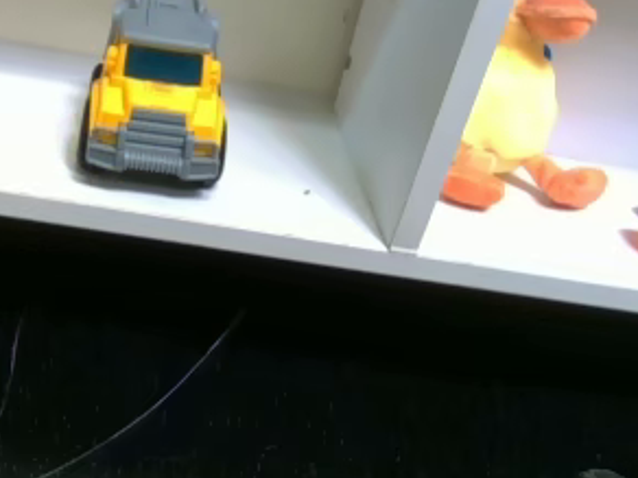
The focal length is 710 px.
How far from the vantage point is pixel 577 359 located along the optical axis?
456 millimetres

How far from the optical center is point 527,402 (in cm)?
40.2

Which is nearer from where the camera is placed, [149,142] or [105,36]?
[149,142]

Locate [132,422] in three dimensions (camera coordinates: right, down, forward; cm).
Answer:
(-8.4, 8.3, 30.5)

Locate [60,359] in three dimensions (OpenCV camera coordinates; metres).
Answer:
(-0.126, 0.058, 0.327)

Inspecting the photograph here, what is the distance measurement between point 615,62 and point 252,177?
244 millimetres

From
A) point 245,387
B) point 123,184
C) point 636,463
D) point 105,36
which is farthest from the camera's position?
point 105,36

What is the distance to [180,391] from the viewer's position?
0.33 m

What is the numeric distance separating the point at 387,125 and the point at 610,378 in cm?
21.4

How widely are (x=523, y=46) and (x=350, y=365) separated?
0.19 metres

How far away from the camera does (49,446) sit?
10.98 inches

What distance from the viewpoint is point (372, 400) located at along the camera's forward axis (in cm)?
36.7

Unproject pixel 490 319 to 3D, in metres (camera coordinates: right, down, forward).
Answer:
(0.105, 0.052, 0.469)

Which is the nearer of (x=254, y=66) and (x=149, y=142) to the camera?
(x=149, y=142)

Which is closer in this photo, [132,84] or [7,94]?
[132,84]

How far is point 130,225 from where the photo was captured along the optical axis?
0.971 feet

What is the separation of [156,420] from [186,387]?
2.8 cm

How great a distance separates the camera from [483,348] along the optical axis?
1.443 feet

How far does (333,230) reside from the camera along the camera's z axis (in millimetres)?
325

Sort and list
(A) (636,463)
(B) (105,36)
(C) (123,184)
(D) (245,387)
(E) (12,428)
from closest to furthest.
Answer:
1. (E) (12,428)
2. (C) (123,184)
3. (D) (245,387)
4. (A) (636,463)
5. (B) (105,36)

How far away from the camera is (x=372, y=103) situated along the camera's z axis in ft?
1.28

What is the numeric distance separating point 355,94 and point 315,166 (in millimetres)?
66

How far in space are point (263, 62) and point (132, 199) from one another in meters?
0.21
